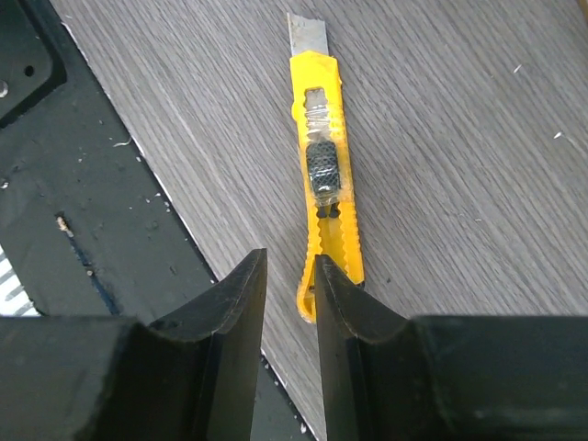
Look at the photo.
Input: Tell me whether the yellow ribbed plastic utility knife sits left of the fingers.
[1] No
[2] Yes
Output: 1
Input: How far is the yellow ribbed plastic utility knife in front of your fingers, counting only the gripper's forward direction?
[1] 7 centimetres
[2] 5 centimetres
[3] 9 centimetres
Output: 1
